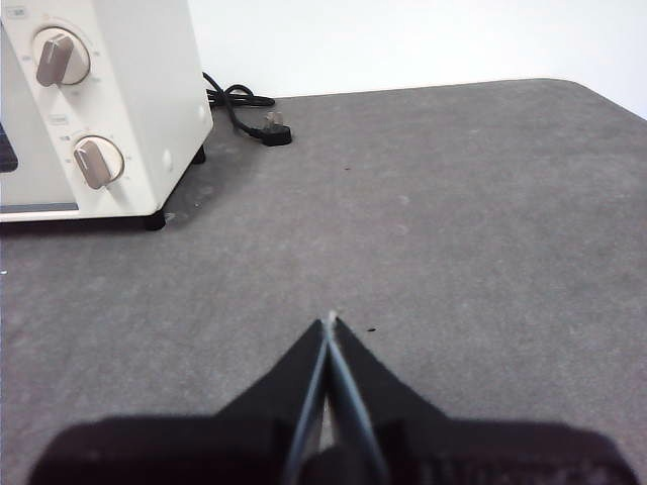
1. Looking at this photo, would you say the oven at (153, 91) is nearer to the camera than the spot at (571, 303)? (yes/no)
no
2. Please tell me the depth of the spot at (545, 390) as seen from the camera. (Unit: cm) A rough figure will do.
25 centimeters
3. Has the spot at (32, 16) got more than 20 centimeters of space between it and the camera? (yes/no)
yes
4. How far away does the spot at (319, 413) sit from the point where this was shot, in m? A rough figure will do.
0.11 meters
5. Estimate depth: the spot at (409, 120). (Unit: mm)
615 millimeters
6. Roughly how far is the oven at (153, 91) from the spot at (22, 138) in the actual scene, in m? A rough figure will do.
0.10 meters
